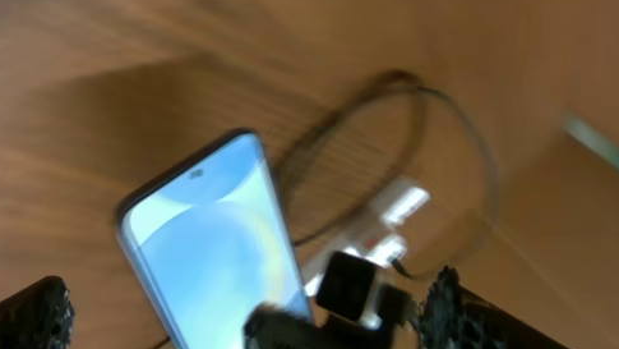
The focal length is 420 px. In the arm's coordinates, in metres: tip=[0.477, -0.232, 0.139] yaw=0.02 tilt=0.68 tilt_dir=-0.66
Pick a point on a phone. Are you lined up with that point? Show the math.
Phone: at (204, 239)
Spot straight below the gripper: (77, 16)
Error right in the picture ~ 0.010 m
Error up in the picture ~ -0.066 m
Picture right, in the arm's axes = (cos(yaw), sin(yaw)) = (cos(0.02), sin(0.02)) = (1.000, 0.020)
Picture up, in the arm's axes = (-sin(yaw), cos(yaw)) = (-0.020, 1.000)
Move = error right * picture right + error up * picture up = 0.010 * (1.000, 0.020) + (-0.066) * (-0.020, 1.000) = (0.011, -0.066) m
Goal = tip + move = (0.477, -0.232) + (0.011, -0.066) = (0.488, -0.298) m
Length of the move = sqrt(0.011**2 + (-0.066)**2) = 0.067 m
Lined up (within 0.02 m)? 0.067 >= 0.02, so no
